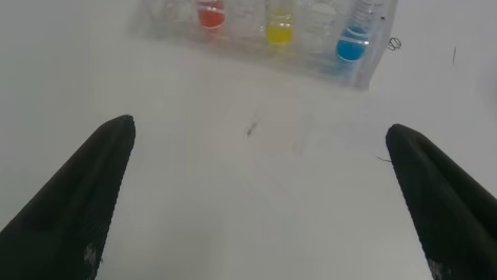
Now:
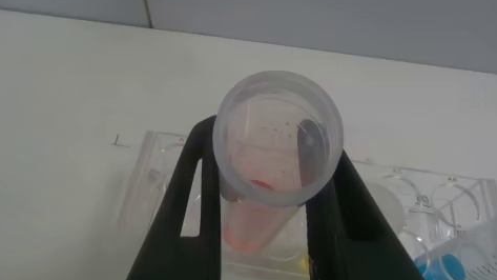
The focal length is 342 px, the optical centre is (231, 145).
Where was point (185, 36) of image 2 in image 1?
out of view
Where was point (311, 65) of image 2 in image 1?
out of view
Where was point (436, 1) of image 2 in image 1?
out of view
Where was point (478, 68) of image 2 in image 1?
out of view
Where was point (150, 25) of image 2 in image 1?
out of view
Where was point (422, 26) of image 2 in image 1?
out of view
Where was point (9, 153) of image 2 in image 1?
out of view
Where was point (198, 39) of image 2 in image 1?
out of view
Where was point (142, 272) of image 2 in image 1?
on the gripper
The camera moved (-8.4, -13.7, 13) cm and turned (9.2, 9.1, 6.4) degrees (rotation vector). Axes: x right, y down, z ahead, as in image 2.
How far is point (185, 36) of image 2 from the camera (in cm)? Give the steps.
Match in image 1: out of view, so can't triangulate
Depth: about 39.3 cm
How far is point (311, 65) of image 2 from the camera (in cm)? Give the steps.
Match in image 1: out of view, so can't triangulate
Depth: about 37.5 cm
